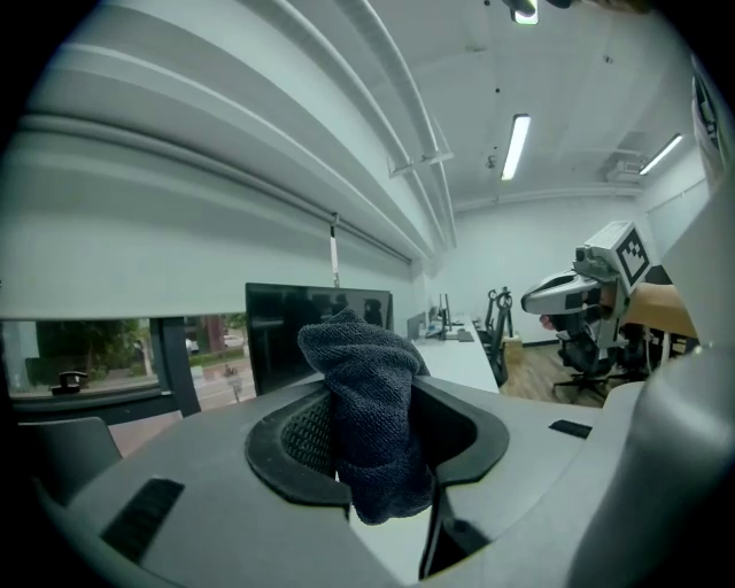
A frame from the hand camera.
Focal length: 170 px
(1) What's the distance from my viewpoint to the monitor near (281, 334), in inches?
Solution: 12.1 inches
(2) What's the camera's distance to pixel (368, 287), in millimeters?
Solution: 1474 millimeters
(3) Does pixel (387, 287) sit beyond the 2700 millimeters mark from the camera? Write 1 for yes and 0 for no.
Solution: 0
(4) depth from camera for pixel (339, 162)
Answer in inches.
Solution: 34.3 inches
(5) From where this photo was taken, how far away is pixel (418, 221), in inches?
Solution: 84.4 inches
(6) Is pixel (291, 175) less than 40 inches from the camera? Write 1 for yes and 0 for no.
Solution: 1
